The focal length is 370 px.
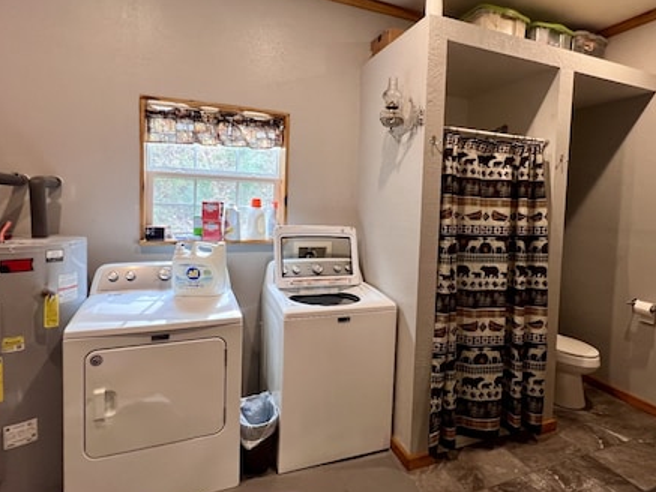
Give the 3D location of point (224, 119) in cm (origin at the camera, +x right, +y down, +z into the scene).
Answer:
(-64, -81, 237)

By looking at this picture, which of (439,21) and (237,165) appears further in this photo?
(237,165)

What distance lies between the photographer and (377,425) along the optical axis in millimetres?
2158

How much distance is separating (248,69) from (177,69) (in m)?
0.41

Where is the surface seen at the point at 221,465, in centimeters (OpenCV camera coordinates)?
(-49, 104, 190)

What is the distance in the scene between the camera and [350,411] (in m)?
2.09

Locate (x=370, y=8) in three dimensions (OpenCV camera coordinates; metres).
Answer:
(0.31, -1.68, 2.50)

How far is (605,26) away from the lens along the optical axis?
2542mm

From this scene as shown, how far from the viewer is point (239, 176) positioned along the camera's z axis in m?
2.50

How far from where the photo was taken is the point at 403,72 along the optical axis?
6.66 feet

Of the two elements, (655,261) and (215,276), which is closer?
(215,276)

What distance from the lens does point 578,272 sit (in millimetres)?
2974

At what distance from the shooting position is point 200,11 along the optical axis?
2239 millimetres

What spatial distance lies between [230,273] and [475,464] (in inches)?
71.5

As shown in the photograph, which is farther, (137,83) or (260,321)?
(260,321)

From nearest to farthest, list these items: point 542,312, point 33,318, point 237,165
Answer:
point 33,318 < point 542,312 < point 237,165

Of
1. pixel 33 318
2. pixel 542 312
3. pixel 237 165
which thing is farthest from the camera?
pixel 237 165

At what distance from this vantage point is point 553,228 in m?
2.15

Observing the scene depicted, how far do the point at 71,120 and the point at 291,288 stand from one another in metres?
1.53

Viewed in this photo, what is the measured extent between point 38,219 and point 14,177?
8.9 inches

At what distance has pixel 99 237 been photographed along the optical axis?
7.40 feet

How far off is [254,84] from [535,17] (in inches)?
79.5

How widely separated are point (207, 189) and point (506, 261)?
190 cm
